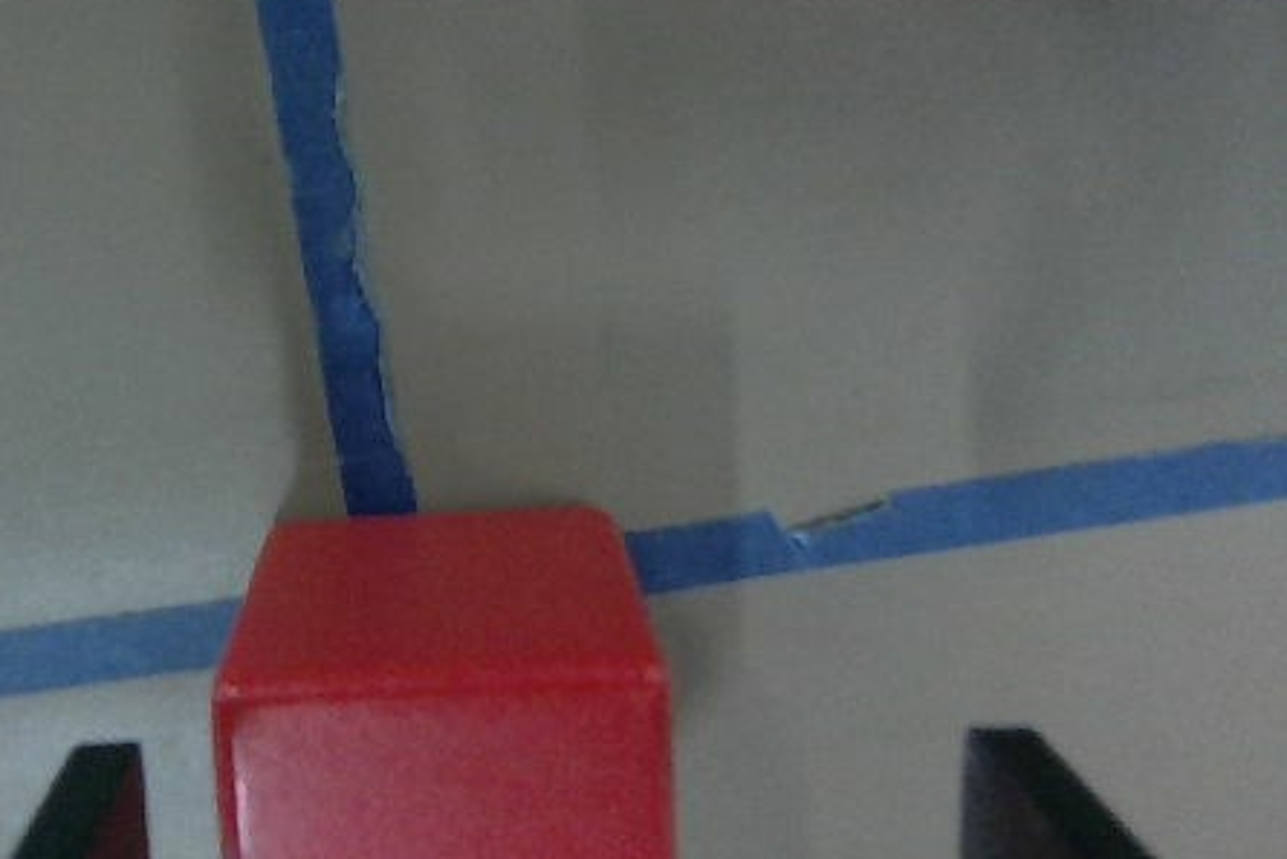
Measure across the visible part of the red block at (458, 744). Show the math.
Physical size ~ 4.9 cm
Edge pixels: (216, 753), (670, 738)
Apparent size = sqrt((670 - 216)**2 + (753 - 738)**2) = 454 px
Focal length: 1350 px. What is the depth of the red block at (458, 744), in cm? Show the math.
Depth = focal length * physical size / apparent size = 1350 * 4.9 / 454 = 14.6 cm
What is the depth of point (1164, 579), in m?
0.191
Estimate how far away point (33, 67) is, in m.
0.178
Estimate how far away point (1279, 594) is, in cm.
19.1
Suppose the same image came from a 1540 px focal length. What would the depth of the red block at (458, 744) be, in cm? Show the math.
Depth = focal length * physical size / apparent size = 1540 * 4.9 / 454 = 16.6 cm
